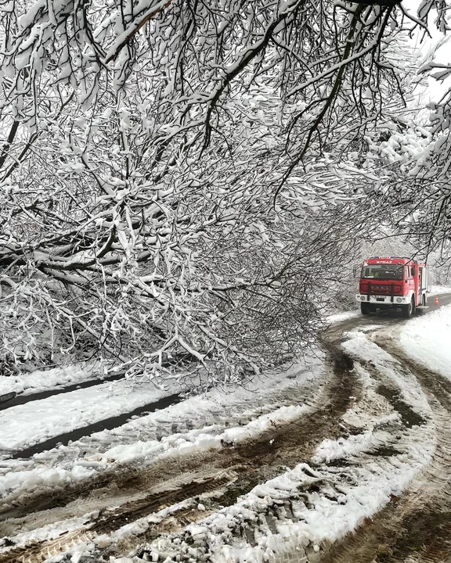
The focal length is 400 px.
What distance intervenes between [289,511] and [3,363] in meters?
6.61

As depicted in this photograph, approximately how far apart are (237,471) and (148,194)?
4.03 metres

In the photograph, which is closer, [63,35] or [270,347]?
[63,35]

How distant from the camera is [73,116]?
6.59m

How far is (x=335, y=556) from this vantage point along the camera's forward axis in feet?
9.61

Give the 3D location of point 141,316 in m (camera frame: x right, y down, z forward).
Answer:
(-1.33, 0.55, 6.40)

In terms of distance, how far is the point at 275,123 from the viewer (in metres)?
7.34

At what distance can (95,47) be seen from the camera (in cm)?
288

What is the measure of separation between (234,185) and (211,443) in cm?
414

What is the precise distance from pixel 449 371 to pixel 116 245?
306 inches

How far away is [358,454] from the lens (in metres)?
4.61

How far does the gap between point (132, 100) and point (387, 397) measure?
6.81 metres

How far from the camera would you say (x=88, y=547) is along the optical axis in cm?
288

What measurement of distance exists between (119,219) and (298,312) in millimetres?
4661

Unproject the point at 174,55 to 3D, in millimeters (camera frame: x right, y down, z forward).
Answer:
(-474, -2120, 3795)

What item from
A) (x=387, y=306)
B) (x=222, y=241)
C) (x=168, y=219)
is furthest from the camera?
(x=387, y=306)

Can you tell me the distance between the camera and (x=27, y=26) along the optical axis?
272cm

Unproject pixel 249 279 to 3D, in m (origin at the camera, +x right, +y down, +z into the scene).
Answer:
(0.46, -0.04, 7.83)

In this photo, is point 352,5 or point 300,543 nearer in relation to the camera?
point 300,543

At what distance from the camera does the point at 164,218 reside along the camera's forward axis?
6707 mm

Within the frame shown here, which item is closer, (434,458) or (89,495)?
(89,495)

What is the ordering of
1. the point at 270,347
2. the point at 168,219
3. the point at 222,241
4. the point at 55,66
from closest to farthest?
the point at 55,66 < the point at 168,219 < the point at 222,241 < the point at 270,347

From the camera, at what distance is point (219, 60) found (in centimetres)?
499
